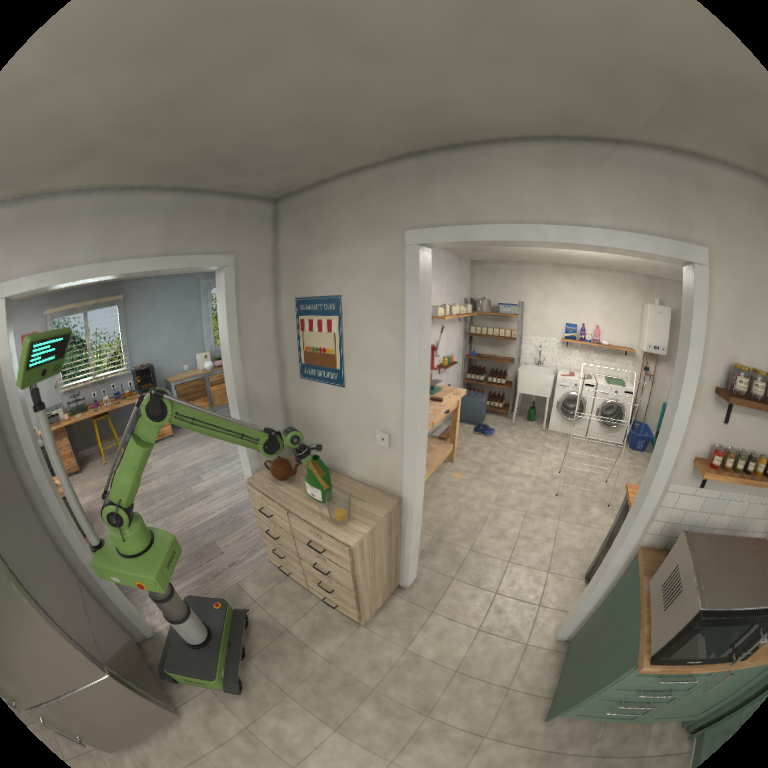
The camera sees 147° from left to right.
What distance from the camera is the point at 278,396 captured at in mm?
1856

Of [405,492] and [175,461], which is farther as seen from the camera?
[175,461]

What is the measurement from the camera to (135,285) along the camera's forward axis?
330.1 cm

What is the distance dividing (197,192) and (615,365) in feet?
17.111

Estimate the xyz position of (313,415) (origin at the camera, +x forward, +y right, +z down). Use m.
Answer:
(1.769, -0.427, 0.191)

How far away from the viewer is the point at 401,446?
1445mm

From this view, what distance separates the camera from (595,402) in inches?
136.59

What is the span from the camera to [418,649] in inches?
49.18

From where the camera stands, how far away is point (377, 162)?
110.8 centimetres

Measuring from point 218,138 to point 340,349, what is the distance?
44.89 inches

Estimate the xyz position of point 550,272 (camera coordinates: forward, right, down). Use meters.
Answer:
(3.876, 2.557, -1.713)

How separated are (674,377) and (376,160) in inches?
60.52

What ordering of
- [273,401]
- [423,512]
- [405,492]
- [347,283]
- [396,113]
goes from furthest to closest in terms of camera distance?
[423,512]
[273,401]
[405,492]
[347,283]
[396,113]

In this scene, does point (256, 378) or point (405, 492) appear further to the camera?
point (256, 378)

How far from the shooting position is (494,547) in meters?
2.031

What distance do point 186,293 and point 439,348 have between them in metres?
4.192

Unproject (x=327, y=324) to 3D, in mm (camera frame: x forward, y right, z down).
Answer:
(1517, -295, -310)

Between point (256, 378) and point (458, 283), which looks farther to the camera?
point (458, 283)

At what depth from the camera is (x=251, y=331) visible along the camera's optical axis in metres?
1.609

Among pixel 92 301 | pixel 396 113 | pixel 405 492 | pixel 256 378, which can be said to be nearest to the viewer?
pixel 396 113

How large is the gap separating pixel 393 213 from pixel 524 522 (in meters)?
2.570

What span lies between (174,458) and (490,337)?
487.2cm

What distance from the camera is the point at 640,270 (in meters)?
2.844
